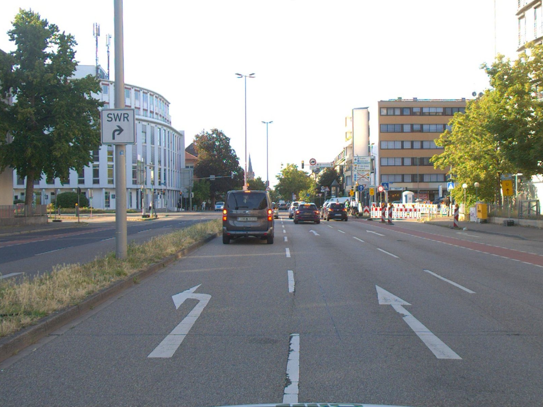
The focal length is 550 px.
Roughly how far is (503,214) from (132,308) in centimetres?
3200

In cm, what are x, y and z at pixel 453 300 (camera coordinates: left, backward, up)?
(-289, -863, -147)

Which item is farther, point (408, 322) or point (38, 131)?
point (38, 131)

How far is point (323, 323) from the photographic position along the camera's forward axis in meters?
7.12

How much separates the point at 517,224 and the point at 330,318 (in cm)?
2849

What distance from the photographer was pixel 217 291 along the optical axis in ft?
31.9

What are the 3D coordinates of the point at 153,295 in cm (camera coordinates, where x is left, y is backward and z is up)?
(195, -913, -145)

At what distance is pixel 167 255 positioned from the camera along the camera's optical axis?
46.2ft

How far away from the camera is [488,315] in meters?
7.34

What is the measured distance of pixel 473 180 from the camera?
42.4 metres

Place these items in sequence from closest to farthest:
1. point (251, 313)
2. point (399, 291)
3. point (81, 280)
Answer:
point (251, 313) → point (81, 280) → point (399, 291)

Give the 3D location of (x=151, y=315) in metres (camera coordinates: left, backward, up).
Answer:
(1.63, -7.54, -1.46)

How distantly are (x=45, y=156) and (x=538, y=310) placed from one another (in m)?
38.3

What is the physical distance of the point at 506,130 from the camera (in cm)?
3002

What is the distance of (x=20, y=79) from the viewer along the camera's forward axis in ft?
128

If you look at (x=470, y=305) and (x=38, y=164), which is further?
(x=38, y=164)

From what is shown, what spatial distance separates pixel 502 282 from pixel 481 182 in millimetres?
33744

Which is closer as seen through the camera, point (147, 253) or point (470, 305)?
point (470, 305)

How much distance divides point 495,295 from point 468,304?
107cm

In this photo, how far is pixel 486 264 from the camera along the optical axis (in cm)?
1377

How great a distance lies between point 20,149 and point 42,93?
14.4 feet

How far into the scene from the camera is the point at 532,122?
28.1 metres

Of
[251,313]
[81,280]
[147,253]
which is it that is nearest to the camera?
[251,313]
